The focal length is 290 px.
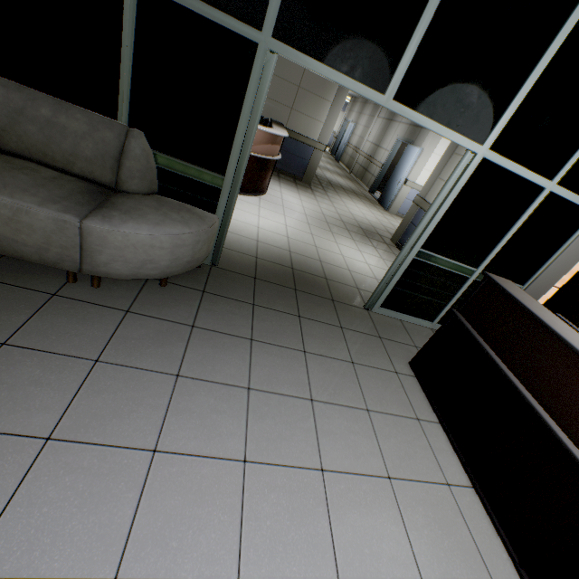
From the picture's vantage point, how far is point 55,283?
7.25 feet

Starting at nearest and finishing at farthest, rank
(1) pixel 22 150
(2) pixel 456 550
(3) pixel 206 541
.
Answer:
(3) pixel 206 541
(2) pixel 456 550
(1) pixel 22 150

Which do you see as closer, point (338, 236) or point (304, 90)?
point (338, 236)

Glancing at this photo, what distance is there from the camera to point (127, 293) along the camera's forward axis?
2.40 m

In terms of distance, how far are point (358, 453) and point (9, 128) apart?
3.46 metres

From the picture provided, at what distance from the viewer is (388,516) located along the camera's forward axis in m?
1.74

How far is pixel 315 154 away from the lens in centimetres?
816

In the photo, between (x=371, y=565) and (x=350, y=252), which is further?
(x=350, y=252)

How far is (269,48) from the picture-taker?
2189mm

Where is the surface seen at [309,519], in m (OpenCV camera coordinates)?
(0.11, 1.25, 1.57)

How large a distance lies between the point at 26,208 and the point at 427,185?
21.4ft

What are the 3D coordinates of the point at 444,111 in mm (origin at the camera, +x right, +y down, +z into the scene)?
(1356, -1553, 2529)

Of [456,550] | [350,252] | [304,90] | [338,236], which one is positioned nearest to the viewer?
[456,550]

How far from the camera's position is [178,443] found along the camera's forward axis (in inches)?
64.2

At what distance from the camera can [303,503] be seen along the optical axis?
1624 mm

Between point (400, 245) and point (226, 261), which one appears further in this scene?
point (400, 245)

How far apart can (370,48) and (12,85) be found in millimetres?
2691

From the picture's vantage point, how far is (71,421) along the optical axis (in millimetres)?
1525

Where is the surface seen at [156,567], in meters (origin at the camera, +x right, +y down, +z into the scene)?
(-0.56, 1.17, 1.22)

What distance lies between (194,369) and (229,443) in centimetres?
57

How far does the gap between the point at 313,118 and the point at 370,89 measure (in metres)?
6.04

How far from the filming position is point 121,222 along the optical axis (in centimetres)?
210

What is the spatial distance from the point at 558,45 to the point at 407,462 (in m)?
3.44
